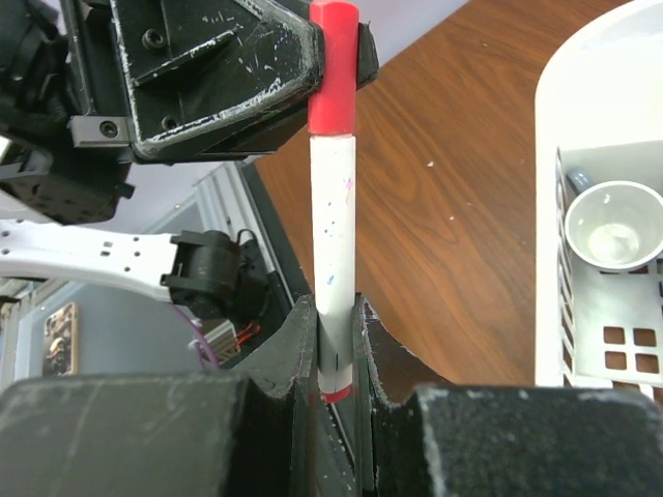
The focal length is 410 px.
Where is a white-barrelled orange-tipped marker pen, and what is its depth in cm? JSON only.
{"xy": [333, 113], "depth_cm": 10.3}
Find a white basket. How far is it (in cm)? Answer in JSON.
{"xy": [599, 92], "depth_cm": 34.2}
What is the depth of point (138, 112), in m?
0.14
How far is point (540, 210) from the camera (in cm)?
27.0
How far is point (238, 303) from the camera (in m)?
0.48
